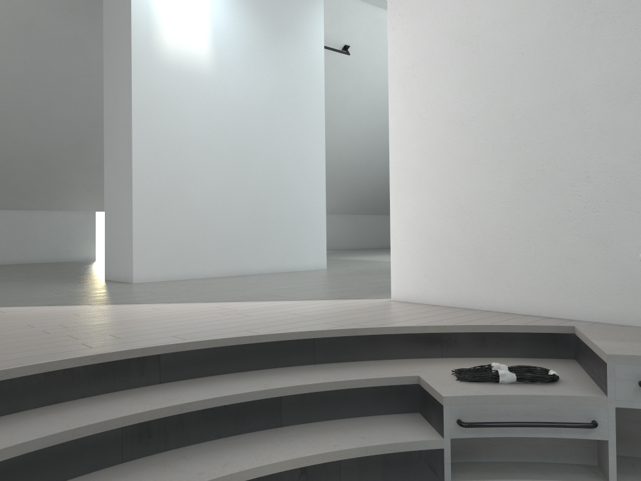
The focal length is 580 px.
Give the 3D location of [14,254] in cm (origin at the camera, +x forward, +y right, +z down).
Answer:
(977, -513, 23)

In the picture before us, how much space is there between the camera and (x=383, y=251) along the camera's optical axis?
13606 mm

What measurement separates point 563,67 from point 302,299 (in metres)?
2.34

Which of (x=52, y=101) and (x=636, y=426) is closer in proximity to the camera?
(x=636, y=426)

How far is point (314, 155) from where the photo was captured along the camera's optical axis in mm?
7474

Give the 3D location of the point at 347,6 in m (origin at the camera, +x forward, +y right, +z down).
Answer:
(9.07, 0.43, -3.70)

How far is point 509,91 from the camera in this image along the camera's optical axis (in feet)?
11.4

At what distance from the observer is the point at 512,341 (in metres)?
3.09

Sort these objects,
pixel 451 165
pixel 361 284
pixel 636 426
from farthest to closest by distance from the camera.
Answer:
1. pixel 361 284
2. pixel 451 165
3. pixel 636 426

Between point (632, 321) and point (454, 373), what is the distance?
3.41 ft

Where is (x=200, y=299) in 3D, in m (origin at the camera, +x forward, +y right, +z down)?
(4.38, -0.90, 0.44)

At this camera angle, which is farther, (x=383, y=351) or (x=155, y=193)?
(x=155, y=193)

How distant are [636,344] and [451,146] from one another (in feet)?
5.67

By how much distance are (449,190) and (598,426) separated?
6.01 ft

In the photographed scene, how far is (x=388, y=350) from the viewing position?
10.1ft

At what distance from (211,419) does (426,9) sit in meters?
3.00

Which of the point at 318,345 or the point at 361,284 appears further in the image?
the point at 361,284

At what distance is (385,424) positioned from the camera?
8.50 ft

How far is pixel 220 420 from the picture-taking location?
2435mm

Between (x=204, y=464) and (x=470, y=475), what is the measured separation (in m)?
1.11

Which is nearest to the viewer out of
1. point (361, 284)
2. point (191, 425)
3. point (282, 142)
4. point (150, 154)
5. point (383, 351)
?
point (191, 425)

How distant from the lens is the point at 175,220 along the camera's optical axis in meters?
6.14

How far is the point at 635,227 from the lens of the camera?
2988 millimetres
